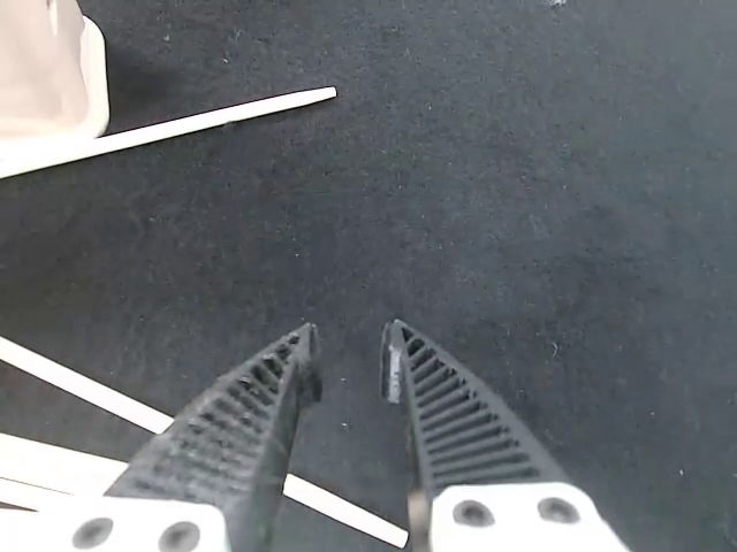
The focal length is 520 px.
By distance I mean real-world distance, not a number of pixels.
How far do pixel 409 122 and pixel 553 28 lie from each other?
3.57 inches

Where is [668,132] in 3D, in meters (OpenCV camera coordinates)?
(0.135, -0.060, 0.232)

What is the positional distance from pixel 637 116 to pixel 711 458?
0.14 metres

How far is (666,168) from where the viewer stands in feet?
0.74

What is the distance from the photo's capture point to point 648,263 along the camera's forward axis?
8.15 inches

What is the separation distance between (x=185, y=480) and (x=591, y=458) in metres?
0.14

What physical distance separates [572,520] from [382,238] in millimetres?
134

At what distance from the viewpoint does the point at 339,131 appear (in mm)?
216

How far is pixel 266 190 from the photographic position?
0.20m

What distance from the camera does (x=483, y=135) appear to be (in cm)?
22.2

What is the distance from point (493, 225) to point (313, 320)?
0.08m

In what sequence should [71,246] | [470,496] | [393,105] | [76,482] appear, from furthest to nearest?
[393,105] > [71,246] > [76,482] > [470,496]

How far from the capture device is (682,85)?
24.2 cm

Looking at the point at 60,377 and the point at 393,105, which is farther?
the point at 393,105

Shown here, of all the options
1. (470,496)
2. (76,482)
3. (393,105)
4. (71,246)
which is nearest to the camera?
(470,496)

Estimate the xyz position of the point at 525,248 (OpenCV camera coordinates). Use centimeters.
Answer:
(6.4, -0.8, 20.4)

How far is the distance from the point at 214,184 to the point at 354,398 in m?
0.10

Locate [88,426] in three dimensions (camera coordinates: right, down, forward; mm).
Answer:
(-87, 50, 167)

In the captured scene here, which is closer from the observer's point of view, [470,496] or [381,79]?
[470,496]

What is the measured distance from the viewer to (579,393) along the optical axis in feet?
0.61

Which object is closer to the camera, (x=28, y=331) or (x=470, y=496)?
(x=470, y=496)

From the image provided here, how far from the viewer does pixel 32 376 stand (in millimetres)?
171

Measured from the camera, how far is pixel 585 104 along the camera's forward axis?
233mm
